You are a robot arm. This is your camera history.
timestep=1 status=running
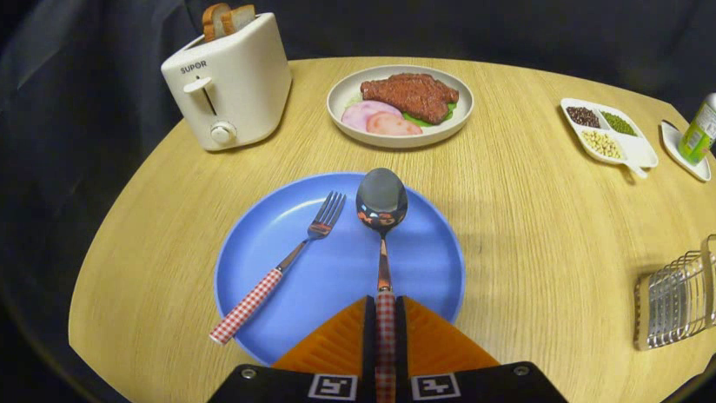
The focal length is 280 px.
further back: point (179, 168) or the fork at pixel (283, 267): point (179, 168)
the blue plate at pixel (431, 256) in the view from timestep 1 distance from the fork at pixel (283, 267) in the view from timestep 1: 119 mm
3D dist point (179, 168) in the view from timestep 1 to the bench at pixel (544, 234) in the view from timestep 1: 473 mm
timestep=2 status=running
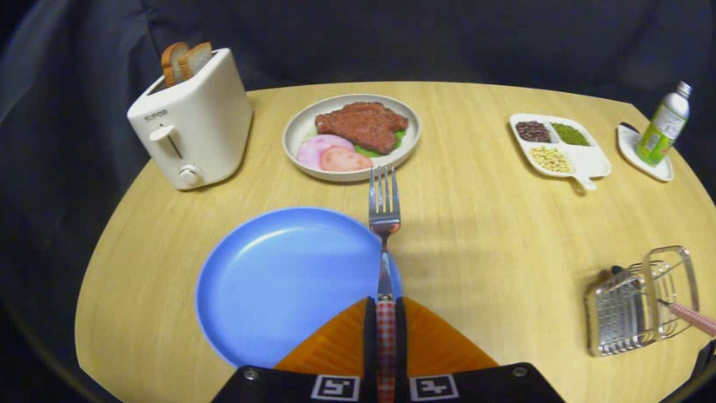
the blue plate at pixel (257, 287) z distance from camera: 261 mm
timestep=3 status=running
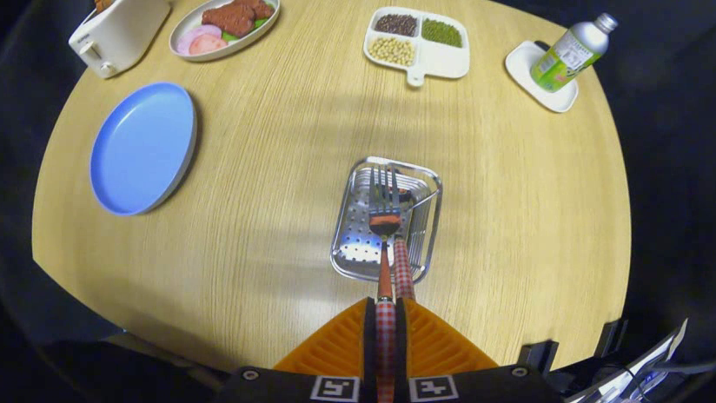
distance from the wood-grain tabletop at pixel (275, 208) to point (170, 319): 220 mm
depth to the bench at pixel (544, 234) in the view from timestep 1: 226 mm
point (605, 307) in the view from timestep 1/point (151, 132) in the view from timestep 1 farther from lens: point (151, 132) in the view from timestep 1
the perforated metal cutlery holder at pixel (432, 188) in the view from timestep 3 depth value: 302 mm
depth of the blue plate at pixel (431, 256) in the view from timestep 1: 222 mm
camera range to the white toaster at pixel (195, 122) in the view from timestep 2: 294 mm
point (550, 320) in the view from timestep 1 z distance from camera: 174 mm
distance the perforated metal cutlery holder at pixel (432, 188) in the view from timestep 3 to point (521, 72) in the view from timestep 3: 264 mm
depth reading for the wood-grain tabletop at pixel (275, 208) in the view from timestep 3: 296 mm
